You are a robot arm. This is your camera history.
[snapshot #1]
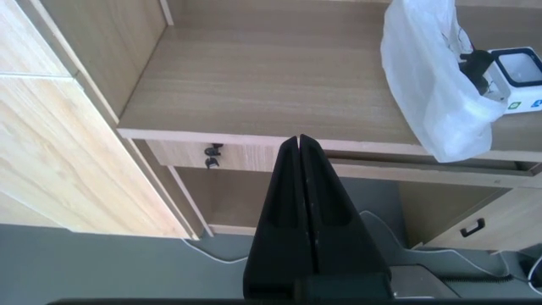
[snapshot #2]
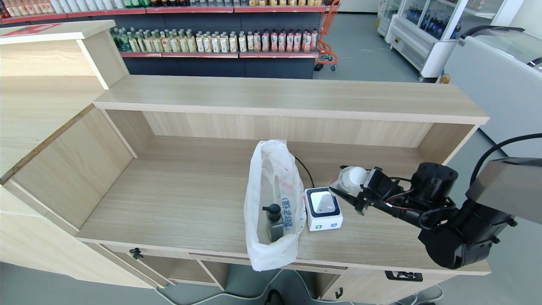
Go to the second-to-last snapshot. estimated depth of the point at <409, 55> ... 467 mm
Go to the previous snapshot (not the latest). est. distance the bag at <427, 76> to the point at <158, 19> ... 566 mm
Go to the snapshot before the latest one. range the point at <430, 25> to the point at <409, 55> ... 52 mm
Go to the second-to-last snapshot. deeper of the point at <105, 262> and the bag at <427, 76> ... The point at <105, 262>
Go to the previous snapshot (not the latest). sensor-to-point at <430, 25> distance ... 444 mm
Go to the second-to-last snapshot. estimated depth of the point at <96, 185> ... 673 mm
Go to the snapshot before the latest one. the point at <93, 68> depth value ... 427 mm
